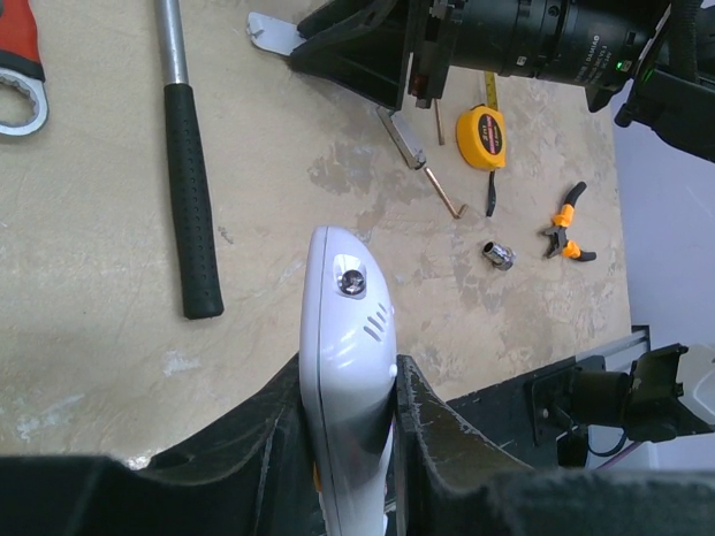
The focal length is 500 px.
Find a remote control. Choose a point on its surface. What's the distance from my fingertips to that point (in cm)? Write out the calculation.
Where the fingertips would meet: at (357, 361), depth ≈ 14.8 cm
Remote control: at (349, 334), depth ≈ 10.0 cm
Ahead = object depth - fingertip depth = 10.0 - 14.8 = -4.8 cm
Right of the fingertips ≈ 0.1 cm
Down from the fingertips ≈ -1.3 cm
Distance = √(ahead² + right² + down²) = √((-4.8)² + 0.1² + (-1.3)²) = 5.0 cm
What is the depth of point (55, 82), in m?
0.235
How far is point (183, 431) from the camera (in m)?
0.266
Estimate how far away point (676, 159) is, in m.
0.755
